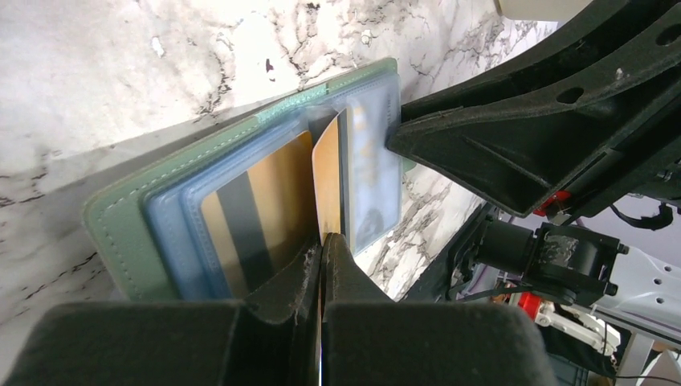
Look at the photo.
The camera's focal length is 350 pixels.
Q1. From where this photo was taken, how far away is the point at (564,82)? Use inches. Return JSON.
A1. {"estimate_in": 5.6}

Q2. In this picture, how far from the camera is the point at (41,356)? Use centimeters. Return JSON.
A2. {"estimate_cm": 3.1}

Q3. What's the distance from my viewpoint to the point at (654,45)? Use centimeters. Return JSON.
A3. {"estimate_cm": 12.2}

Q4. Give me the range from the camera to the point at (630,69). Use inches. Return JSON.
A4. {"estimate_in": 4.9}

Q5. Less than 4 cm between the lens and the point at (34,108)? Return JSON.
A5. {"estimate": false}

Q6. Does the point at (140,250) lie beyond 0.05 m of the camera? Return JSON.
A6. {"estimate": true}

